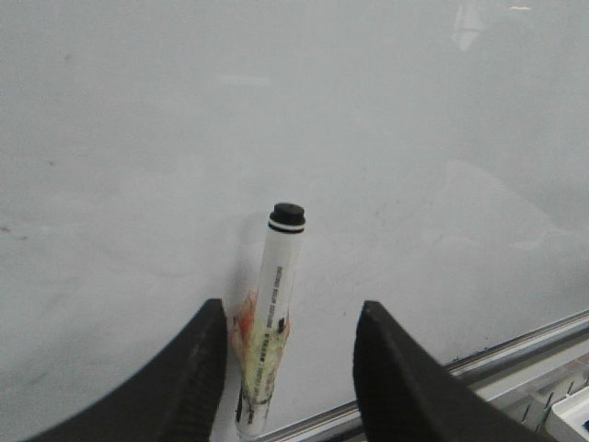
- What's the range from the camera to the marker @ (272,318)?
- 7.6 inches
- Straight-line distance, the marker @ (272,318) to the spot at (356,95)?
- 4.2 inches
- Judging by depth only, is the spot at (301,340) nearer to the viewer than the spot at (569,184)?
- yes
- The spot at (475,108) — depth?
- 10.0 inches
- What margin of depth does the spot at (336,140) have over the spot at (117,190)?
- 1.7 inches
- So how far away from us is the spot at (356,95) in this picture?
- 8.3 inches
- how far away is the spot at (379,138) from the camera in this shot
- 8.9 inches
